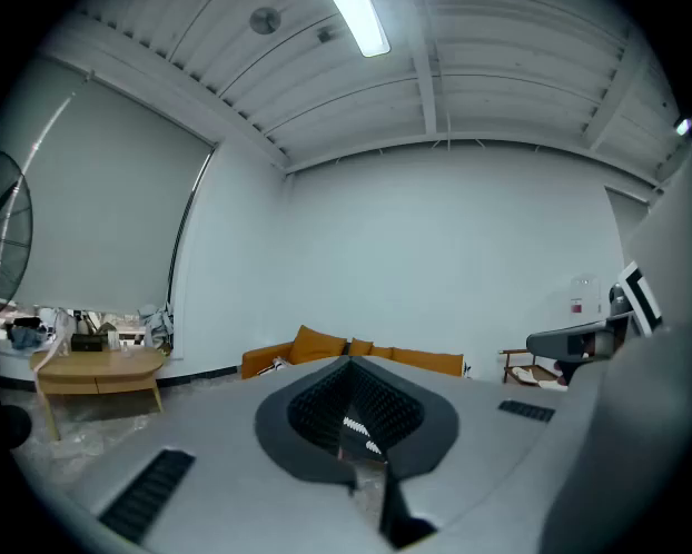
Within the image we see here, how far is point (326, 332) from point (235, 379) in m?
1.187

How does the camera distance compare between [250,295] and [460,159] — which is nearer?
[460,159]

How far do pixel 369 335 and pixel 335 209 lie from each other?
52.44 inches

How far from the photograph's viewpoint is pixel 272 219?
6.659ft

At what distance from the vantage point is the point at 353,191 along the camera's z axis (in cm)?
169.1

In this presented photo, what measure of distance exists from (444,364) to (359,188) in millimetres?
1777

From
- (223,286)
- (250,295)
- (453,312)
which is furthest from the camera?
(250,295)

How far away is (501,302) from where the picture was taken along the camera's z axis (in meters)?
1.005

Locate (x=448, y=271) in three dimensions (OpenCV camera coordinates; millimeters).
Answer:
(817, -38, 1213)

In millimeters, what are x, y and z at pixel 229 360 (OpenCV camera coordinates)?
(-1322, 962, 1580)

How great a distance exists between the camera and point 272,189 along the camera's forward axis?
1964 mm

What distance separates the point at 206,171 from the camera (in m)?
1.211

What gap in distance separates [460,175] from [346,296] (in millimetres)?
1572

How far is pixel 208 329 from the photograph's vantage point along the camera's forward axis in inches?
54.78

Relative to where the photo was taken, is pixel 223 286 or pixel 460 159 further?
pixel 223 286

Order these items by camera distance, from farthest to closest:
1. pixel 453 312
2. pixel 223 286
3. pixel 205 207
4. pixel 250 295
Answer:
pixel 250 295, pixel 223 286, pixel 205 207, pixel 453 312

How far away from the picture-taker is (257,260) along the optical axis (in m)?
1.898

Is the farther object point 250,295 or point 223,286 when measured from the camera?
point 250,295

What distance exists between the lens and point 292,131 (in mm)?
1547

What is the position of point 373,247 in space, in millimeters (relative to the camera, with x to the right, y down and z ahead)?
(250, -272, 1518)

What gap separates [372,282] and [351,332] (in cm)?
49.6

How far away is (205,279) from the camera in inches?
53.76

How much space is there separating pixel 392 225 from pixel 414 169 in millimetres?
645
